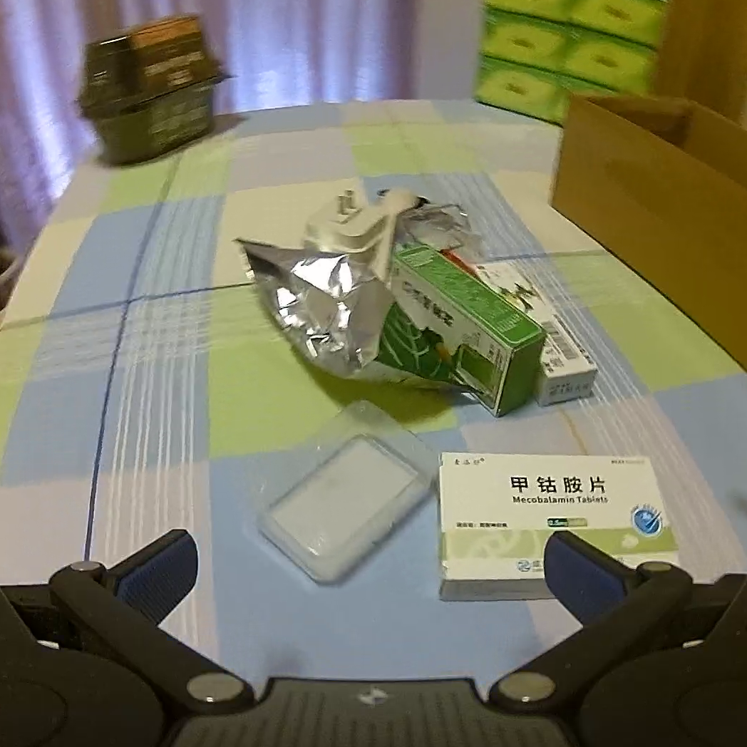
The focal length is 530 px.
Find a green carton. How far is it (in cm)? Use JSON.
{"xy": [492, 344], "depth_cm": 29.3}
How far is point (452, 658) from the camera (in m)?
0.22
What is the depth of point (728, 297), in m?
0.35
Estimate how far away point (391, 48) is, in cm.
135.4
